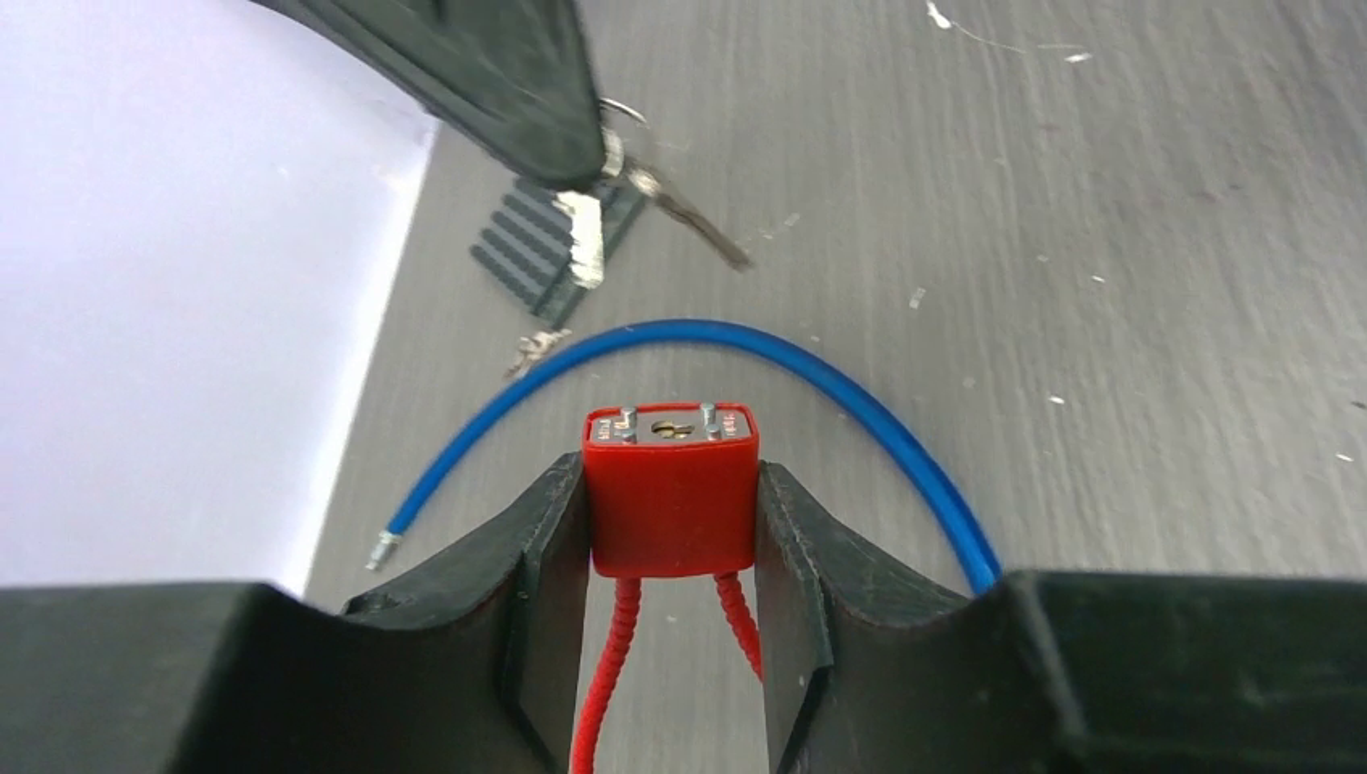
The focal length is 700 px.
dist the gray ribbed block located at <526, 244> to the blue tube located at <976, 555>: 38.3 cm
